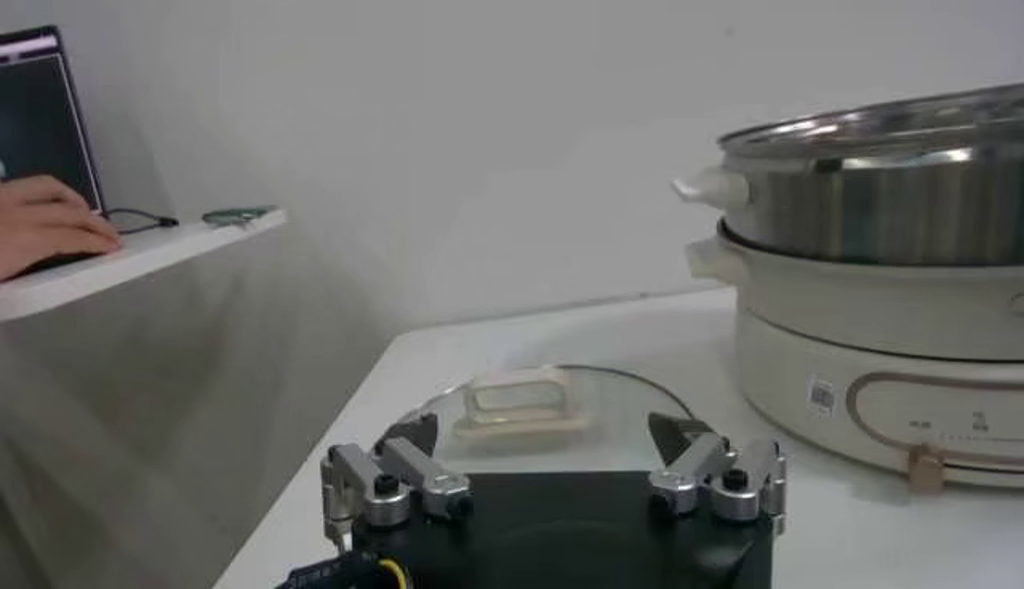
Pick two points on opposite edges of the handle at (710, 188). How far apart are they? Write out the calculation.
Real size ≈ 5.1 cm
Edges: (674, 188), (748, 188)
Size in the image = 748 - 674 = 74 px
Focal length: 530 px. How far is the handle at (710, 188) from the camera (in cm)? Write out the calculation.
Depth = focal length · real size / size in the image = 530 · 5.1 / 74 = 36.5 cm
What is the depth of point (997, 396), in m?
0.289
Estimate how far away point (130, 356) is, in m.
0.832
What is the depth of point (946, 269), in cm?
27.7
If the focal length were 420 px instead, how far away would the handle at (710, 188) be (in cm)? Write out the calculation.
Depth = focal length · real size / size in the image = 420 · 5.1 / 74 = 28.9 cm
